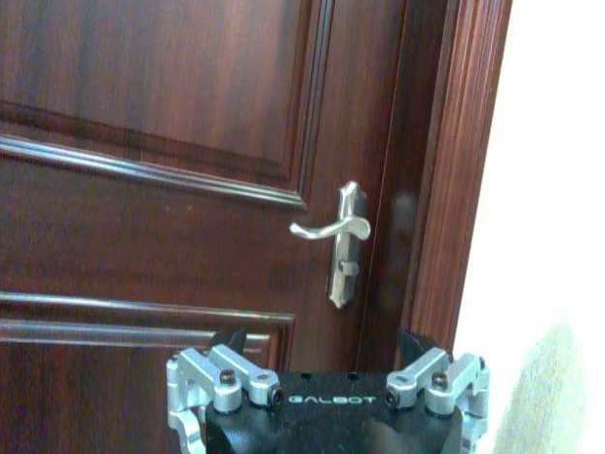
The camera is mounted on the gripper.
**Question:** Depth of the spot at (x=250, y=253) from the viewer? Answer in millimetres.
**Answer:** around 450 mm

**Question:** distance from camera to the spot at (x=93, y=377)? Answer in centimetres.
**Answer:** around 41.1 cm

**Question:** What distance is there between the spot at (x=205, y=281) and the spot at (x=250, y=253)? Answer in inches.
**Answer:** around 2.7 in

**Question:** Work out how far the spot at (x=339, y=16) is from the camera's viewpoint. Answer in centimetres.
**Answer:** around 44.5 cm

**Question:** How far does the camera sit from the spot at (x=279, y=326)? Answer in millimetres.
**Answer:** around 476 mm

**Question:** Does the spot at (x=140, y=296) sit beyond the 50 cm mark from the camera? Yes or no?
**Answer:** no

